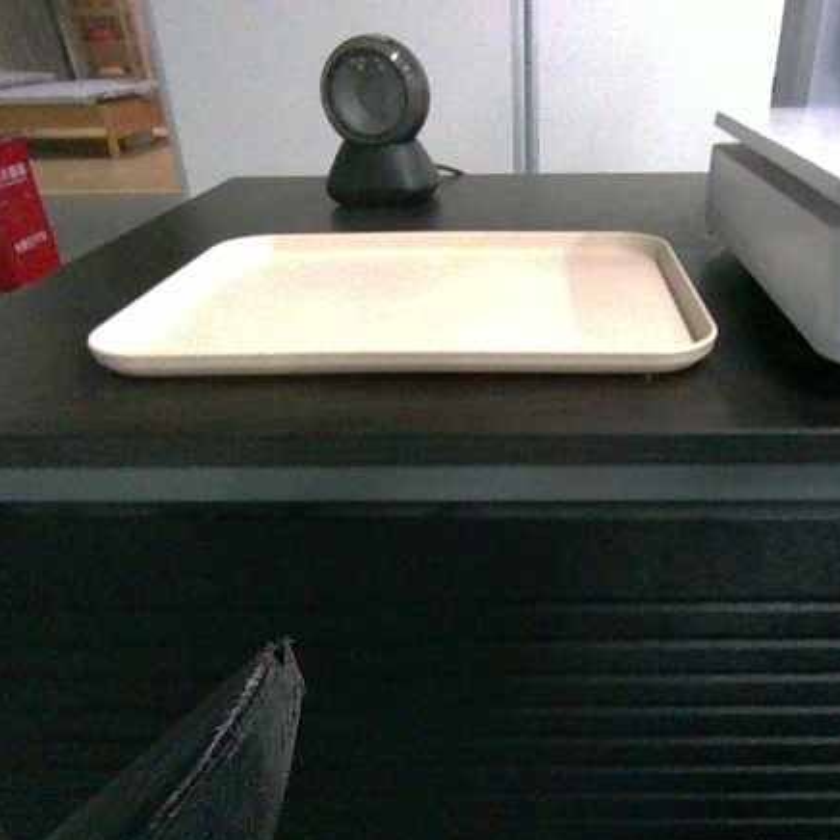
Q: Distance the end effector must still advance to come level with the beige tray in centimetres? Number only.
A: 38.5
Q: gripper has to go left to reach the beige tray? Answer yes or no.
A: Yes
